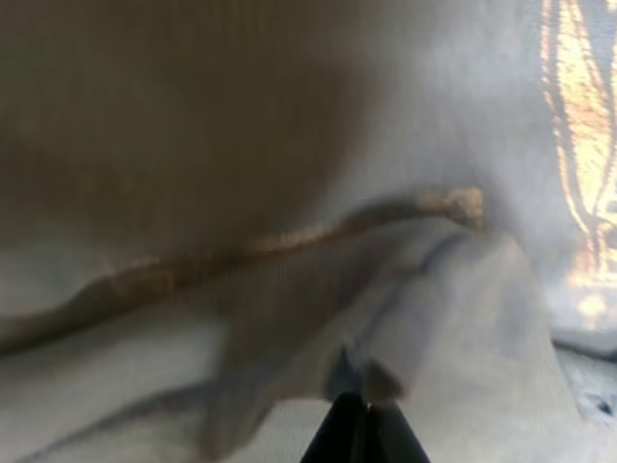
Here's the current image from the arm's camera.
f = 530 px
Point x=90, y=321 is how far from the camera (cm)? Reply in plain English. Looking through the camera, point x=90, y=321 is about 10.9 centimetres away.
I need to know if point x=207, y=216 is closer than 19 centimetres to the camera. yes
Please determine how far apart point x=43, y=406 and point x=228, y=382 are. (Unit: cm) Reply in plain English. The vector from point x=43, y=406 to point x=228, y=382 has a length of 3.8 centimetres.
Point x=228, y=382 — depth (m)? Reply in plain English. The z-distance from the camera to point x=228, y=382 is 0.113 metres.
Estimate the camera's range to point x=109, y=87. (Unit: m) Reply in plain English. Point x=109, y=87 lies at roughly 0.087 metres from the camera.
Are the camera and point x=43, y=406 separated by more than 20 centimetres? no
